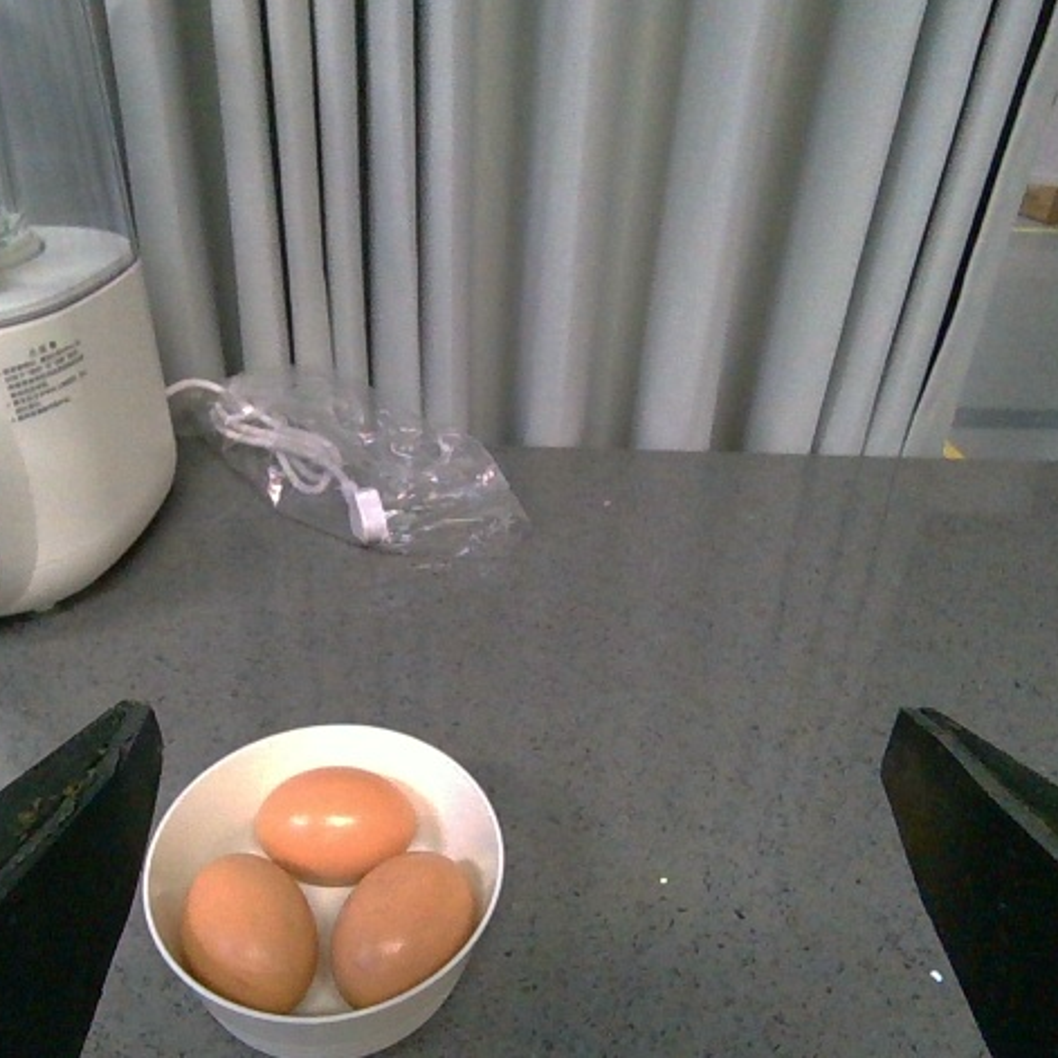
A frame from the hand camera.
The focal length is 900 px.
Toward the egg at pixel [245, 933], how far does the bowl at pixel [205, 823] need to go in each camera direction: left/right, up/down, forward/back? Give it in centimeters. 2.3 cm right, 2.0 cm down, 4.3 cm back
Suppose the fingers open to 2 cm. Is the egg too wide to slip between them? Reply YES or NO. YES
